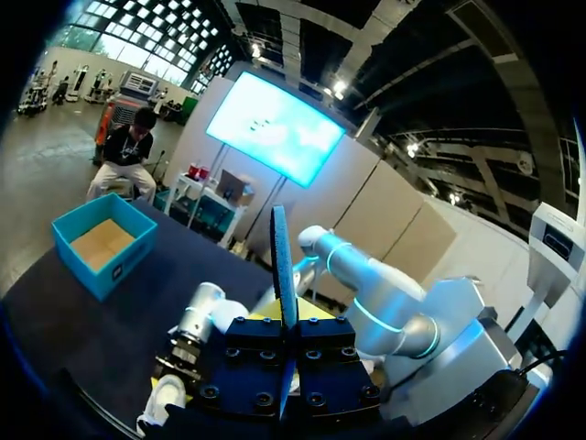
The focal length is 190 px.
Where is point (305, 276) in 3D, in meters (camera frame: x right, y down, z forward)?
(0.046, 0.172, 0.625)

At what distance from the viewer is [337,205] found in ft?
6.84

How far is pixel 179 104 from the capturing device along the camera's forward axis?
496.6 centimetres

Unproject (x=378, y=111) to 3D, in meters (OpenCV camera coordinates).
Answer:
(2.793, -3.620, 4.996)

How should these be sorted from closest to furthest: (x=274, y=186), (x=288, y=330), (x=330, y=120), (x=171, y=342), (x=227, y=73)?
(x=288, y=330)
(x=171, y=342)
(x=330, y=120)
(x=274, y=186)
(x=227, y=73)

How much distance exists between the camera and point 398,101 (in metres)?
4.19

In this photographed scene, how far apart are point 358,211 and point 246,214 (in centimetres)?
130.0

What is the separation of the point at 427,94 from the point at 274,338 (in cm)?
570.4

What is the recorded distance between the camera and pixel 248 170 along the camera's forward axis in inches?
83.51

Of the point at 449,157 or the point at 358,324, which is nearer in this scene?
the point at 358,324

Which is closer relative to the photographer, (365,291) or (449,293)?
(365,291)

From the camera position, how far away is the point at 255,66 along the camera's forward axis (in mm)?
5630

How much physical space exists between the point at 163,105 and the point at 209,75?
213.2 centimetres

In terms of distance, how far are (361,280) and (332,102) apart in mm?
7401

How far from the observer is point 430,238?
2036mm

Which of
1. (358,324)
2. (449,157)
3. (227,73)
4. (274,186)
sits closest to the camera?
(358,324)

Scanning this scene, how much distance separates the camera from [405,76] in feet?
10.30

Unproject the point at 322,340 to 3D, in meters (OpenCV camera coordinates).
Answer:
(0.014, 0.052, 0.075)

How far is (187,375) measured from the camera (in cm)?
32.4

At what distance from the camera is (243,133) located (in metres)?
1.46

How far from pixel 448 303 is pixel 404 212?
189.5cm

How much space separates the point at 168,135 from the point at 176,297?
20.074ft
